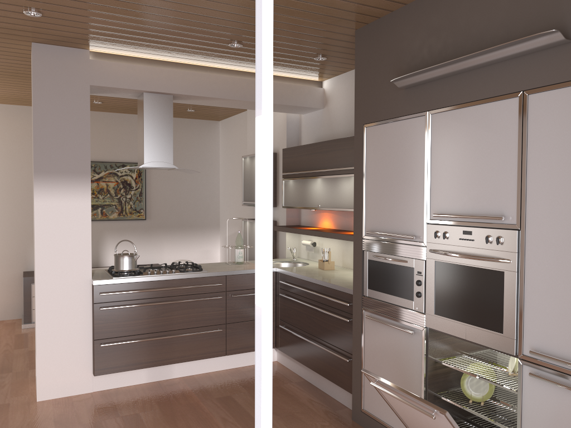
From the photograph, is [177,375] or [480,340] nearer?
[480,340]

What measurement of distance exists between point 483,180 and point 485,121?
291 millimetres

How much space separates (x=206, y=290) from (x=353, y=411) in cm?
159

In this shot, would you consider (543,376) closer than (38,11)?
Yes

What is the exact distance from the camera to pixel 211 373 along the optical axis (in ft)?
14.4

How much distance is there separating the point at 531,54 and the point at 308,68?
7.96ft

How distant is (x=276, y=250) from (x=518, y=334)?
3.39 meters

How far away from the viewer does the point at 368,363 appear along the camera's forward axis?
10.9 feet

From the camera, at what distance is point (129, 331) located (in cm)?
398

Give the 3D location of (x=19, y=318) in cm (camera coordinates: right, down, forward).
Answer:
(-338, 133, 629)

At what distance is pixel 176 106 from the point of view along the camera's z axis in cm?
623

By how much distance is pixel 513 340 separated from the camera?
7.55 feet

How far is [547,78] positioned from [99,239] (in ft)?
19.4

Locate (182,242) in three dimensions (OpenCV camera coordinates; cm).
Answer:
(-151, 42, 724)

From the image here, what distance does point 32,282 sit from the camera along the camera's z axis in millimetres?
5864

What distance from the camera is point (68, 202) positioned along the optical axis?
3812 millimetres

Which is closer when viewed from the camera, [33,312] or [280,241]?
[280,241]

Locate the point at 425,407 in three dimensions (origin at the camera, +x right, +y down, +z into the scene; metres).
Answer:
(0.64, 0.88, 2.25)

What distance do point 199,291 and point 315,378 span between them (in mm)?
1217

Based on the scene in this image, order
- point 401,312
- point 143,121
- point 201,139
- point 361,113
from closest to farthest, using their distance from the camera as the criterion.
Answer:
point 401,312 → point 361,113 → point 143,121 → point 201,139

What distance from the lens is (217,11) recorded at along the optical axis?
3.05m

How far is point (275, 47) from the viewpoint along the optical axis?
3.77m

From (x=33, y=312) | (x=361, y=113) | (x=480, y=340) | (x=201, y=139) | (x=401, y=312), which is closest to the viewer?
(x=480, y=340)
